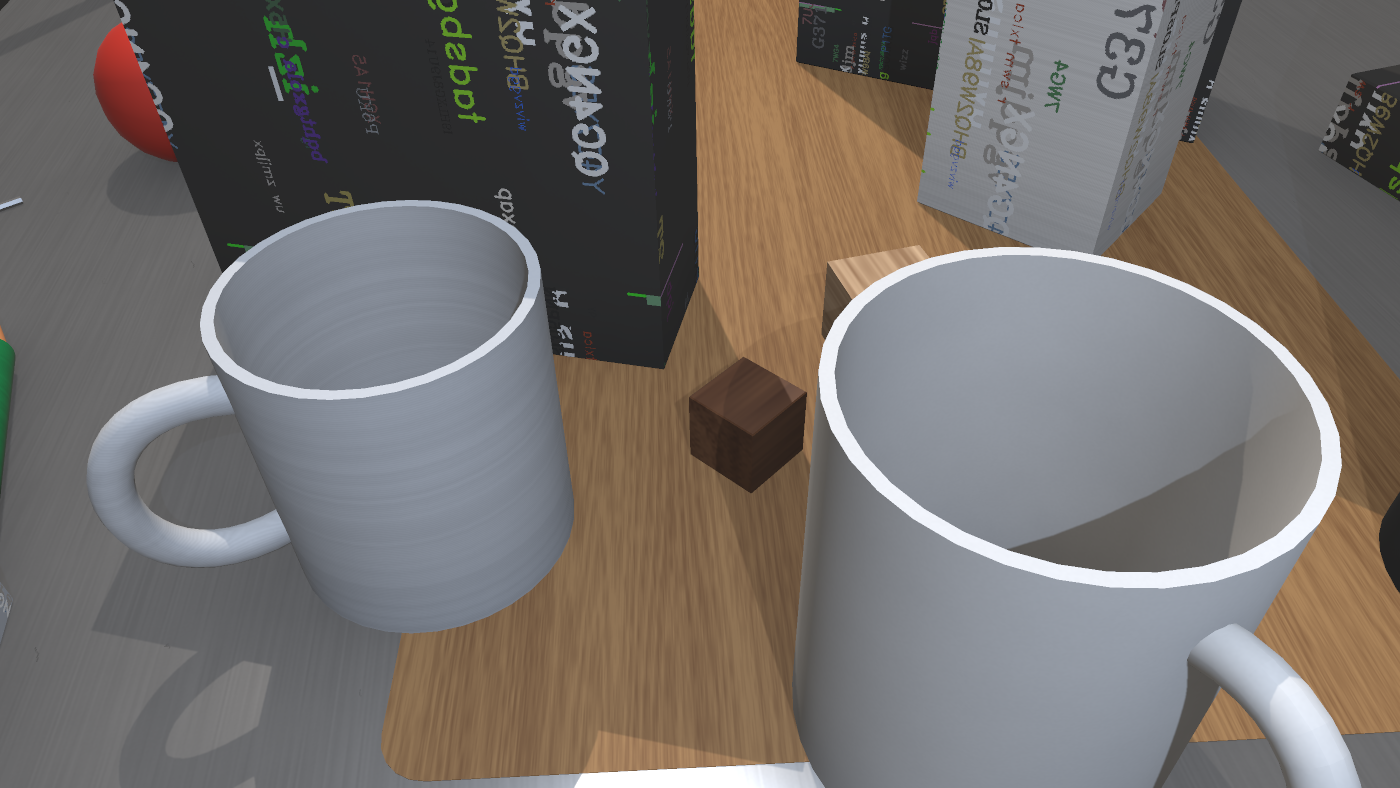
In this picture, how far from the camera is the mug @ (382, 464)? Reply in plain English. The estimated depth of the mug @ (382, 464) from the camera is 23.2 cm.
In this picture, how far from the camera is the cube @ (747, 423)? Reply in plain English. The estimated depth of the cube @ (747, 423) from the camera is 29.8 cm.
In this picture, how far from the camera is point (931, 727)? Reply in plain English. The estimated depth of point (931, 727) from the camera is 19.4 cm.
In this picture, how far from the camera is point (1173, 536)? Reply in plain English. The estimated depth of point (1173, 536) from the camera is 23.4 cm.
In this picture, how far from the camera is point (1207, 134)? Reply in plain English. The estimated depth of point (1207, 134) from the camera is 47.1 cm.
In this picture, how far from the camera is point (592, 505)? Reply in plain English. The estimated depth of point (592, 505) from the camera is 30.9 cm.
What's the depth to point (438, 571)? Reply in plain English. The z-distance from the camera to point (438, 571) is 26.1 cm.
